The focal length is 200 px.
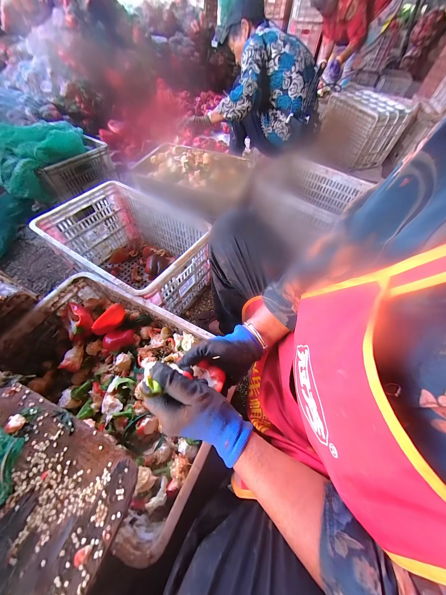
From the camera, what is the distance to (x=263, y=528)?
0.232 meters

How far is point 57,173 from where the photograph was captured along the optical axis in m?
0.879

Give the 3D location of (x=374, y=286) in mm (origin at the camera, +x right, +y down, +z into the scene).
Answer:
(141, -10, 181)

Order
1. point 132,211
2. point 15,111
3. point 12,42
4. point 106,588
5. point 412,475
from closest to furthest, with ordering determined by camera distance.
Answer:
point 412,475 < point 106,588 < point 132,211 < point 15,111 < point 12,42

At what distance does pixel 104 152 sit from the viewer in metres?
1.010

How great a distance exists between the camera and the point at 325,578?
0.180 meters

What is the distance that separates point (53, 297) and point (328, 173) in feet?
3.977

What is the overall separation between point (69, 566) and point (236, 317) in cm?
47.7

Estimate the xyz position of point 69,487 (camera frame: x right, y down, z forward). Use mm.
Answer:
(-209, 258, 267)

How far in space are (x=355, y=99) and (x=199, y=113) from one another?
4.260 feet

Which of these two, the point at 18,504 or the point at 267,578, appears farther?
the point at 18,504

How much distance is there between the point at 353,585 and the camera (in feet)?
0.550

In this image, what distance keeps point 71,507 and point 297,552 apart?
0.916ft

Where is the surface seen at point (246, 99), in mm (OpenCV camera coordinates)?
(103, -887, 878)

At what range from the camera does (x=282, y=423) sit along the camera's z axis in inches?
12.42

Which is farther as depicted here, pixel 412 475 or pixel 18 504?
pixel 18 504

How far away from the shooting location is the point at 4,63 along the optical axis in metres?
1.471

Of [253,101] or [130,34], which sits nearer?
[253,101]

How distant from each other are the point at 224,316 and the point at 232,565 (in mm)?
468

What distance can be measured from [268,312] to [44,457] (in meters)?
0.399

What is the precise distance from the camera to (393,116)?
1.286 metres

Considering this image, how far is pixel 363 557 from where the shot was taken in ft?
0.570

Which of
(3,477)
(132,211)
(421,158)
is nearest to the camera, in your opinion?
(421,158)
